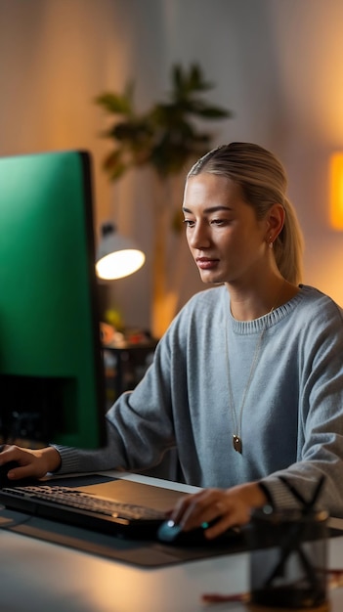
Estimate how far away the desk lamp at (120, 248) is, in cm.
395.9
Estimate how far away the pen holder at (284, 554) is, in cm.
100.9
